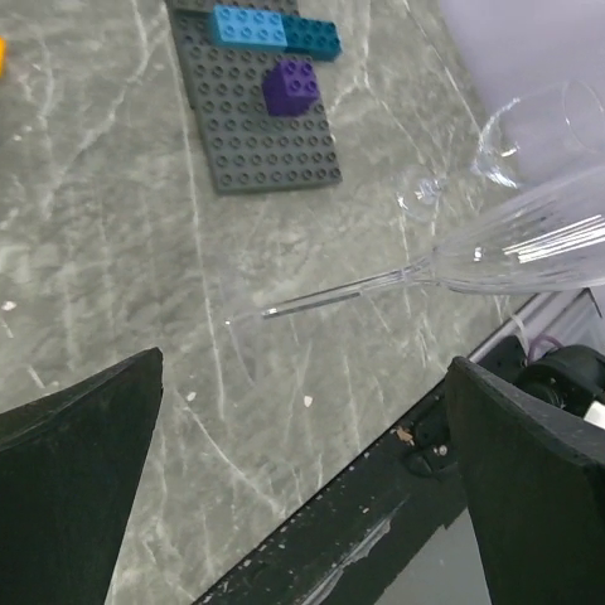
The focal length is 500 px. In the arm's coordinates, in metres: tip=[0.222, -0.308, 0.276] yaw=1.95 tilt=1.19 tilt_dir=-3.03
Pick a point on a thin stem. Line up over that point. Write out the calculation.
Thin stem: at (337, 294)
Where the gripper would land: (122, 393)
Offset right in the image ≈ 0.184 m
Offset up in the image ≈ 0.102 m
Image right, in the arm's axes = (cos(yaw), sin(yaw)) = (cos(1.95), sin(1.95)) = (-0.370, 0.929)
Image up, in the arm's axes = (-sin(yaw), cos(yaw)) = (-0.929, -0.370)
Move = offset right × image right + offset up × image up = 0.184 × (-0.370, 0.929) + 0.102 × (-0.929, -0.370) = (-0.163, 0.133) m
Target = tip + move = (0.222, -0.308) + (-0.163, 0.133) = (0.059, -0.175) m
Distance to move = √((-0.163)² + 0.133²) = 0.210 m
Already lined up (within 0.02 m)? 0.210 ≥ 0.02, so no
